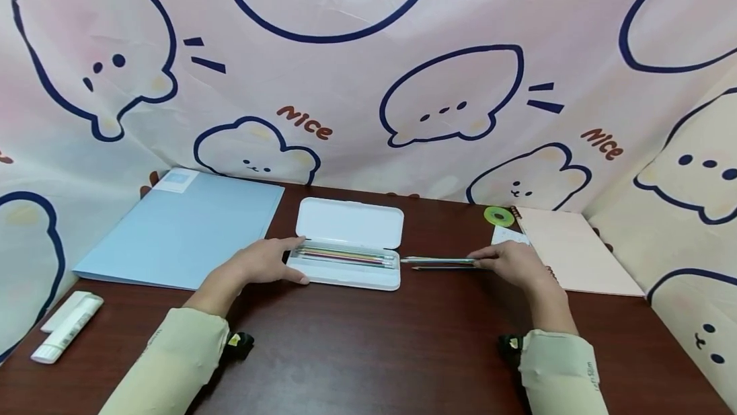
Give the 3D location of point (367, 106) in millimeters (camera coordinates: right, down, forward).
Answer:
(-3, -195, 560)

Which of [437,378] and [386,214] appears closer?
[437,378]

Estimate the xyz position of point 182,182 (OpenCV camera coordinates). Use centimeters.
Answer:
(-39.1, -5.9, 66.3)

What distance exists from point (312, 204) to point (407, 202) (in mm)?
272

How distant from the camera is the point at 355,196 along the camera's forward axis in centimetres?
77.9

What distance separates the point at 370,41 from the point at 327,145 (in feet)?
0.749

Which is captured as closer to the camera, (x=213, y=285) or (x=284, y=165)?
(x=213, y=285)

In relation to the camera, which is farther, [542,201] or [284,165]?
[542,201]

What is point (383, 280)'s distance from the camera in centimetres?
56.1

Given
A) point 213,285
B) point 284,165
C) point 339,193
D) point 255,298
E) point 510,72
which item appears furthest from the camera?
point 339,193

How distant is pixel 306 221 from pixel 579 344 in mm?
462

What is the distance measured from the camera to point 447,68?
1.801ft

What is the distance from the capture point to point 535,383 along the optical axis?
0.409 m

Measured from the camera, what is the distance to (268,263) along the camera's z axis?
47.5 centimetres

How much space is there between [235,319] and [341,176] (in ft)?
1.295

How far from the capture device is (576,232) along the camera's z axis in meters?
0.813

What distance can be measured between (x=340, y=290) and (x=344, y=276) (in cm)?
2.7

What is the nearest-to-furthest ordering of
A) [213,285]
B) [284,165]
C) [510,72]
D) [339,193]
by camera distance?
[213,285] < [510,72] < [284,165] < [339,193]

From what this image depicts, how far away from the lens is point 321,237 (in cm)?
60.3

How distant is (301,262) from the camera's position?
1.845 feet

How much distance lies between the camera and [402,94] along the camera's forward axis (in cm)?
56.2

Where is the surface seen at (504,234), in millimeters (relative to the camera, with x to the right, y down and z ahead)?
(305, 67, 729)

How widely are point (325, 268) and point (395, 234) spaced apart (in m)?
0.151
